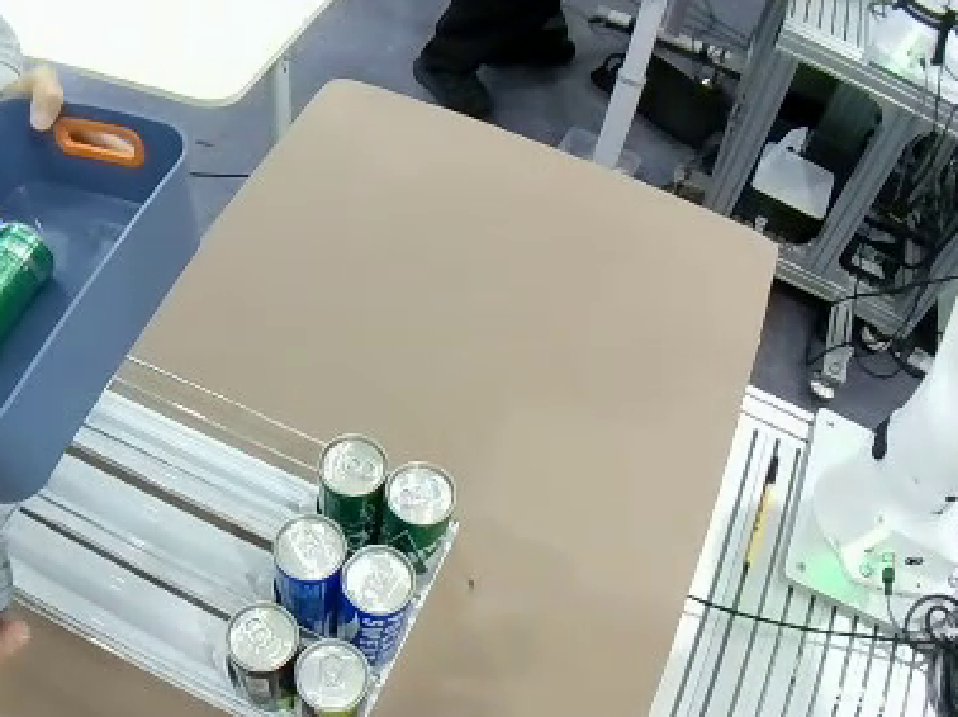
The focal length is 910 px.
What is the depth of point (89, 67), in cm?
110.7
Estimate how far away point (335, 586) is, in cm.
65.0
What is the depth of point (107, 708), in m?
0.72
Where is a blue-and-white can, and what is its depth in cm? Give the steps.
Position in the image: (378, 576)
Opposite edges: (342, 602), (410, 610)
Size in the image = √((410 − 342)² + (610 − 602)²) = 68 px
Real size ≈ 4.7 cm
Distance = focal length × real size / size in the image = 910 × 4.7 / 68 = 62.9 cm
